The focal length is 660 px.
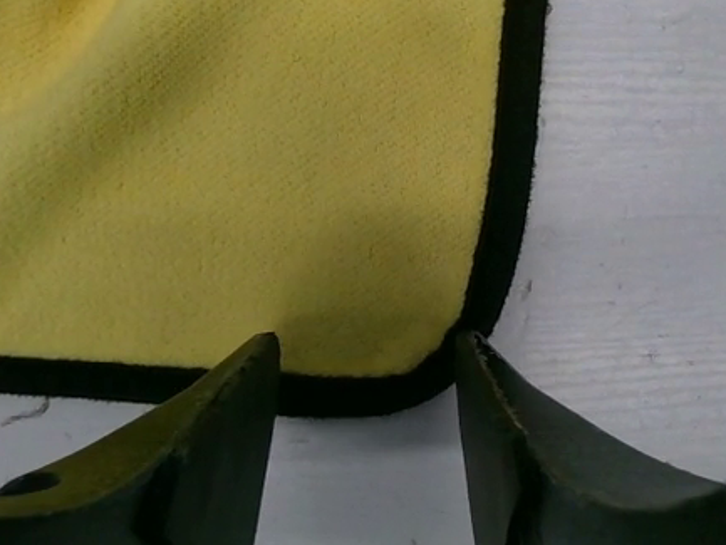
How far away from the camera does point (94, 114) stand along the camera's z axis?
142 millimetres

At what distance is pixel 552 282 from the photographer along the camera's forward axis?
0.150 meters

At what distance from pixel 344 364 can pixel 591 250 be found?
2.49 inches

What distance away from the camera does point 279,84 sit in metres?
0.141

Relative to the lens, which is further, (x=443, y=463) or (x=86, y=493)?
(x=443, y=463)

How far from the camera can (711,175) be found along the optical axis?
0.462 ft

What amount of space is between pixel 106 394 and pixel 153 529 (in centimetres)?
9.9

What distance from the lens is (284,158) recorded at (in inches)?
5.72

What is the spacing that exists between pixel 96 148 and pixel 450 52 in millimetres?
80

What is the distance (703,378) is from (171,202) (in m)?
0.131

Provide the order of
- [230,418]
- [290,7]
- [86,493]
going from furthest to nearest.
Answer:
[290,7] → [230,418] → [86,493]

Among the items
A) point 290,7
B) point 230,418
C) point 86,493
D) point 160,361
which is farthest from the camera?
point 160,361

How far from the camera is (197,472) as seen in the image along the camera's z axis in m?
0.088

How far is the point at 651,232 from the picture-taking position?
0.476 feet

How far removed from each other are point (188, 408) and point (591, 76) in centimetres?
10.6

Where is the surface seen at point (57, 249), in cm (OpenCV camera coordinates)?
(-7.0, -0.6, 15.4)

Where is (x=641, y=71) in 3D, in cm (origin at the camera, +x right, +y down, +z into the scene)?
(6.1, -4.4, 13.7)

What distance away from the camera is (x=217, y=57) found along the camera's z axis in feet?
0.458

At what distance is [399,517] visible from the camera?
16.7 cm

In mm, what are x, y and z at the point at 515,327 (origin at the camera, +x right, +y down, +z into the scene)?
(36, 13, 153)

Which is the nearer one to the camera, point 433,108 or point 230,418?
point 230,418

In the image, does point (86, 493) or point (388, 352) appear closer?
point (86, 493)

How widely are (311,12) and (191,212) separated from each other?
0.169 ft
